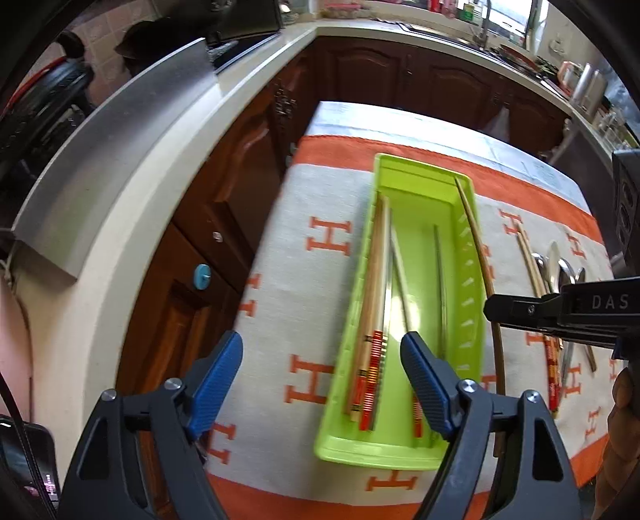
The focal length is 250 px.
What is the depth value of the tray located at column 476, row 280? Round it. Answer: roughly 20 cm
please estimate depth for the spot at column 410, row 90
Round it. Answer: roughly 69 cm
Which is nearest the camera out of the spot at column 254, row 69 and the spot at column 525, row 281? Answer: the spot at column 525, row 281
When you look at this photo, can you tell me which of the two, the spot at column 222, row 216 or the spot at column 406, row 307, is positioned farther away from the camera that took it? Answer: the spot at column 222, row 216
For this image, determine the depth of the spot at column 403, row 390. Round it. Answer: roughly 19 cm
